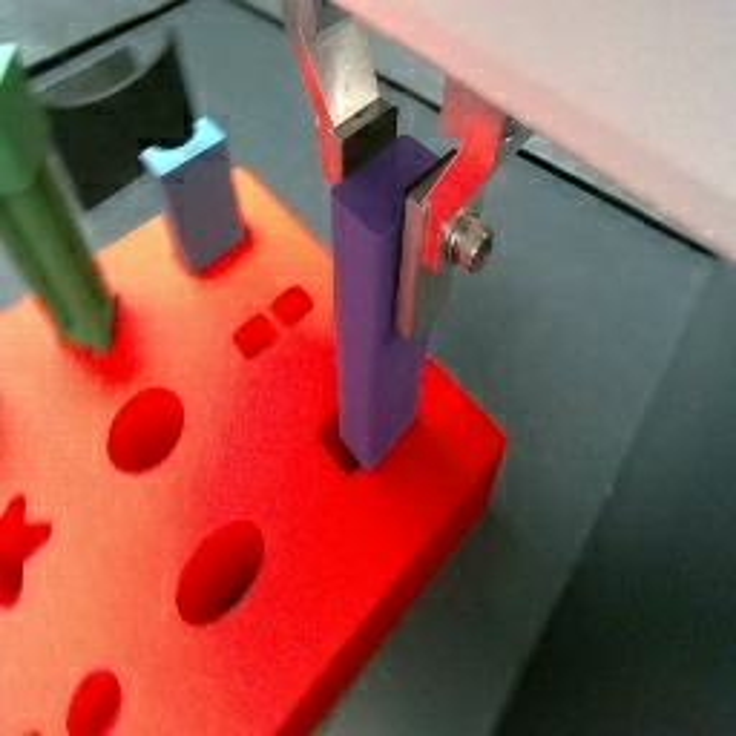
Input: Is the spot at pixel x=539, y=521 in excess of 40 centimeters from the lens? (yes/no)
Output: no
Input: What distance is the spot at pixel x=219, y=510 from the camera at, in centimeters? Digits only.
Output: 19.1
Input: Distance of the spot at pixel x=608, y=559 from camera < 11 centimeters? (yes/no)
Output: no
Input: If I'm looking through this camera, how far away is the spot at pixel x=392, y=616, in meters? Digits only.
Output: 0.200
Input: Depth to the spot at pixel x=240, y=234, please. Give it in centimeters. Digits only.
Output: 27.1
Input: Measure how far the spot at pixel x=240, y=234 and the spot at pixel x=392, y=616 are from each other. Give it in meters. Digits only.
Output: 0.182
